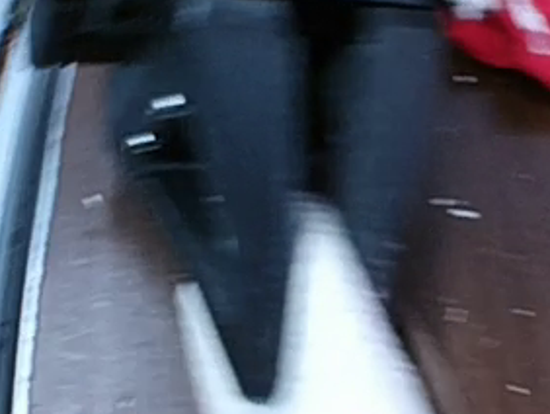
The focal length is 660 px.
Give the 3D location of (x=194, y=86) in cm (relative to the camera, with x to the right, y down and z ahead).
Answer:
(-1.4, -2.2, 11.7)

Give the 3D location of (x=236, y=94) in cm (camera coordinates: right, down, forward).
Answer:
(-0.7, -2.0, 11.7)

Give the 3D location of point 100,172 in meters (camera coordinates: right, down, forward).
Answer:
(-0.053, -0.011, 0.198)

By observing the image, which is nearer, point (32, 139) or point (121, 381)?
point (121, 381)

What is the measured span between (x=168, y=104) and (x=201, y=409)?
0.077 m

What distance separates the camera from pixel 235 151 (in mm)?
118

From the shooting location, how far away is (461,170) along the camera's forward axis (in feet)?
0.655

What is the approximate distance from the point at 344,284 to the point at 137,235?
79 mm

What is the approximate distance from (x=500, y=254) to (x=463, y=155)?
3.6cm

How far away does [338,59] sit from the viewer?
0.142 metres

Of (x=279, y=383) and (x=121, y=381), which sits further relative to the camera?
(x=121, y=381)

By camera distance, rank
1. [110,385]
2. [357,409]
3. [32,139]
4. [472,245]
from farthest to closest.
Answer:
1. [32,139]
2. [472,245]
3. [110,385]
4. [357,409]

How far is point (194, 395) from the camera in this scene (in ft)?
0.528

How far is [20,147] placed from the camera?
205mm

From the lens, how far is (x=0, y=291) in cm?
17.8

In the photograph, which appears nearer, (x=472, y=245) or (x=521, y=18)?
(x=472, y=245)

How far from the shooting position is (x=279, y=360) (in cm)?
12.2

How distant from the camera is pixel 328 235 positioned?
0.433ft

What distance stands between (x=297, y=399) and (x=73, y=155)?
12.0cm

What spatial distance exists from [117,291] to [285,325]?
70 millimetres

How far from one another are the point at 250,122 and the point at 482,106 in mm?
123

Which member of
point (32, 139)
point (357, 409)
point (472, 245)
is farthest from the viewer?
point (32, 139)

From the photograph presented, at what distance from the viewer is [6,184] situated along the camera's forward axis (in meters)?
0.195
